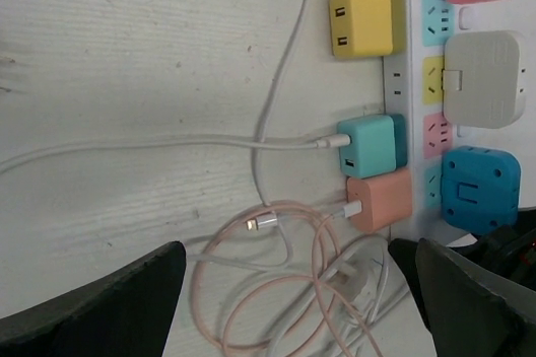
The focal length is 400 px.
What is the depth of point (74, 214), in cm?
20.6
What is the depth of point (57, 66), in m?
0.189
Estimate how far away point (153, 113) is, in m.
0.218
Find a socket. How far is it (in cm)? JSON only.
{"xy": [437, 11], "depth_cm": 27.7}
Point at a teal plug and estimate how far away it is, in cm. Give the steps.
Position in the image: (370, 155)
Edges: (364, 117), (370, 176)
Size in the image = √((370 − 364)² + (176 − 117)²) = 59 px
True size ≈ 4.1 cm
Depth = focal length × true size / size in the image = 400 × 4.1 / 59 = 27.8 cm
